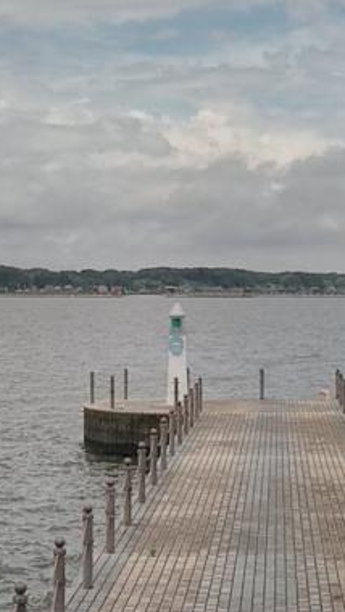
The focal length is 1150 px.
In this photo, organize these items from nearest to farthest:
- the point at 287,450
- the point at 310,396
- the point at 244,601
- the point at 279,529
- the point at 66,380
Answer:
the point at 244,601, the point at 279,529, the point at 287,450, the point at 310,396, the point at 66,380

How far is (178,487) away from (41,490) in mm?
9069

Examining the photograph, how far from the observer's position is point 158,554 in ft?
48.7

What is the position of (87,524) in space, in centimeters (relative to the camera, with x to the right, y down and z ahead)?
(-96, 248, 1323)

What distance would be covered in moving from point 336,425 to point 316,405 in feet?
16.5

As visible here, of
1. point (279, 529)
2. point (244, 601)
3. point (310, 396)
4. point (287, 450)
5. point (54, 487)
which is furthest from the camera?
point (310, 396)

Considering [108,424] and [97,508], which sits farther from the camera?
[108,424]

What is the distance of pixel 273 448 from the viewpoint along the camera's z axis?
24145 mm

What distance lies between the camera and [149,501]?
1848 cm

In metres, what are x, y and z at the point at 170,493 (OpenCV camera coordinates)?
(-0.04, 3.09, 19.11)

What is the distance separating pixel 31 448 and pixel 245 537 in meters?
20.4

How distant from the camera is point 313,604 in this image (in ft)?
40.9

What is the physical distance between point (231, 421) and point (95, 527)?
24.1ft

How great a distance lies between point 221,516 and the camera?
17.1m

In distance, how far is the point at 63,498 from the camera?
88.2 feet

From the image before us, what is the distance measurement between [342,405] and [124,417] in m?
6.22

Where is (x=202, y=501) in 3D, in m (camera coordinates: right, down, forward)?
(0.47, 3.08, 18.30)

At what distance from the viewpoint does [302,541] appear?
15.5 m

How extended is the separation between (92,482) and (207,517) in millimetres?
12051

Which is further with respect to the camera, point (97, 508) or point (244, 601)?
point (97, 508)

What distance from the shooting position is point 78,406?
158 feet

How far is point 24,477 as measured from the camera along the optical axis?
29.9 meters

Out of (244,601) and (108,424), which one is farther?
(108,424)
